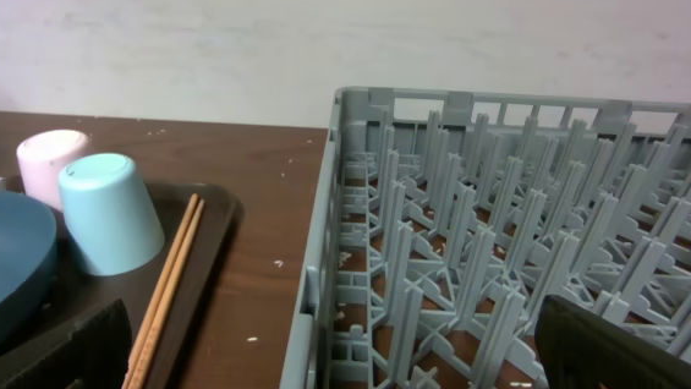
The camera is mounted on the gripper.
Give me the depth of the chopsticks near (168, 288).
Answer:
309 millimeters
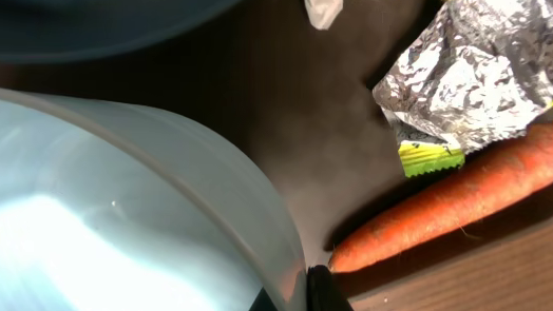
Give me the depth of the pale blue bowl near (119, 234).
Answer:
127 millimeters
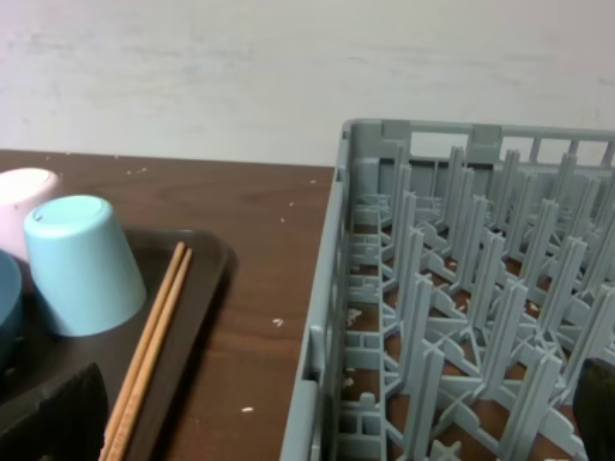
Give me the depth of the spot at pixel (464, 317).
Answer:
337 millimeters
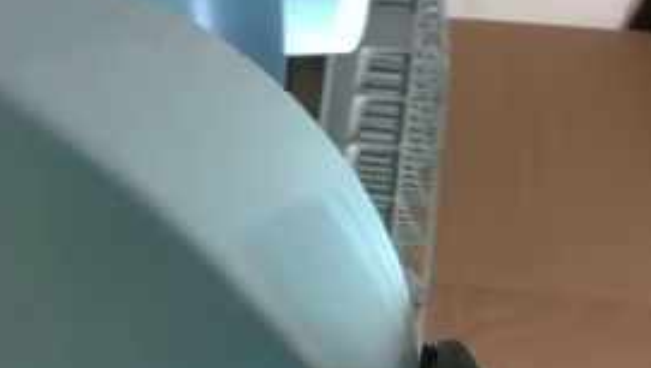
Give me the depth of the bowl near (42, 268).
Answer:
123 millimeters
